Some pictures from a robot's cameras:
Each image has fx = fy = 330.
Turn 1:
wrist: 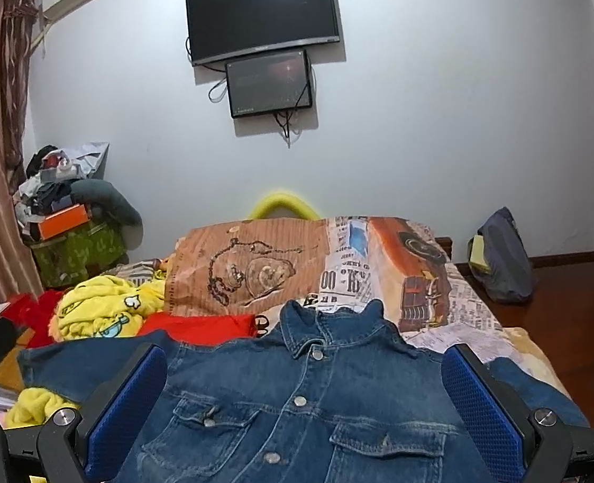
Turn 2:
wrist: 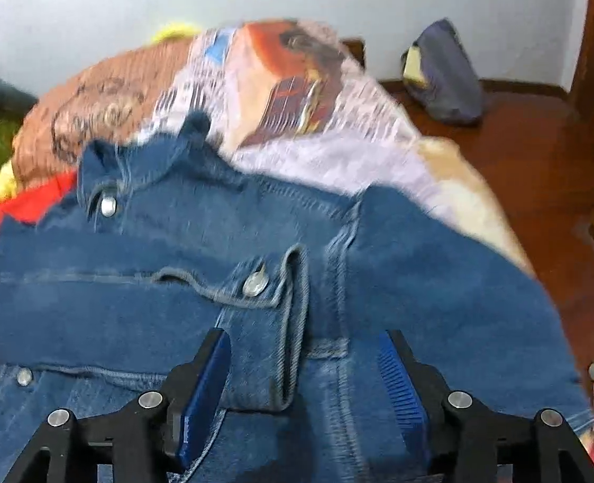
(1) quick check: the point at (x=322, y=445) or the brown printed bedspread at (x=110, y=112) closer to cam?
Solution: I'd say the point at (x=322, y=445).
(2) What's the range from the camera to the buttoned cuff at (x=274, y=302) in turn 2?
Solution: 19 cm, roughly.
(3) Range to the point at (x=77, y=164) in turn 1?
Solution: It's about 150 cm away.
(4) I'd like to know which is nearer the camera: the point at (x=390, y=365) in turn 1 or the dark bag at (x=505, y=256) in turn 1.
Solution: the point at (x=390, y=365) in turn 1
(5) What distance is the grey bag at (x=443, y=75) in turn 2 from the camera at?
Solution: 114 cm from the camera.
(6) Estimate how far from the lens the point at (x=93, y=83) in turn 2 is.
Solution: It's roughly 57 cm from the lens.
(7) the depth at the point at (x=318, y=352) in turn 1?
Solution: Roughly 48 cm from the viewpoint.
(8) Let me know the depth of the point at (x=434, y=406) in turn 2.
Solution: Its depth is about 7 cm.
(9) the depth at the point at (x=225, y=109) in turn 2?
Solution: About 48 cm from the camera.
